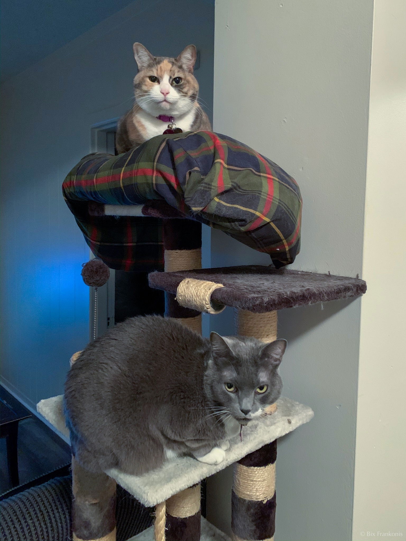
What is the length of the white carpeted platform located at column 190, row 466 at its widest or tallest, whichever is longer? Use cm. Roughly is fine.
Around 42 cm.

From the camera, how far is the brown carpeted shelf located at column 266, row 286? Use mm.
Around 860 mm.

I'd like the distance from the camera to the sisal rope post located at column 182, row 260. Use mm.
Around 1134 mm.

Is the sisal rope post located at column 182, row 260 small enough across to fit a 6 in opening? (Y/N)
Y.

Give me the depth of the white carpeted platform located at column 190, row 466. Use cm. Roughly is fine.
Around 83 cm.

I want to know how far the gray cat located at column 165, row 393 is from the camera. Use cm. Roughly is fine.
Around 82 cm.

